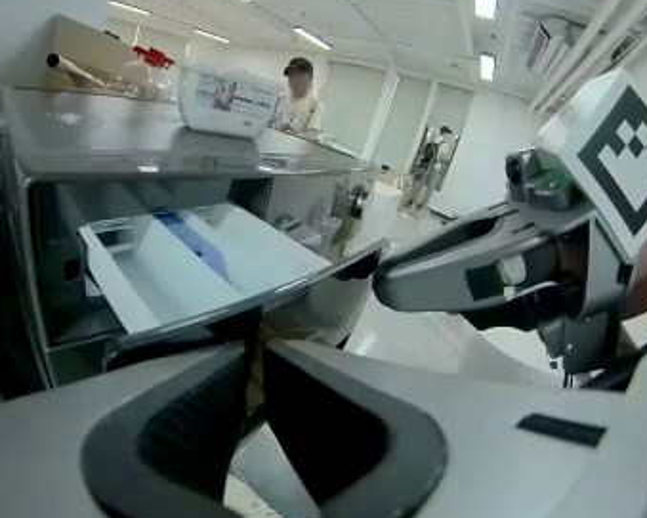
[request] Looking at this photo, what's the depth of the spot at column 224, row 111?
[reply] 0.3 metres
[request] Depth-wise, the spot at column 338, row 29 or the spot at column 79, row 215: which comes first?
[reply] The spot at column 79, row 215
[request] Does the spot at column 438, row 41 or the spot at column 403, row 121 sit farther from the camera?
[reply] The spot at column 403, row 121
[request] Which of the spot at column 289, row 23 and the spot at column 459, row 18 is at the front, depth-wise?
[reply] The spot at column 459, row 18
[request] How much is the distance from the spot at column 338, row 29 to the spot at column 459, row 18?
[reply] 2.2 metres
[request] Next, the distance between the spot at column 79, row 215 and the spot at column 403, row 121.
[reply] 5.8 metres
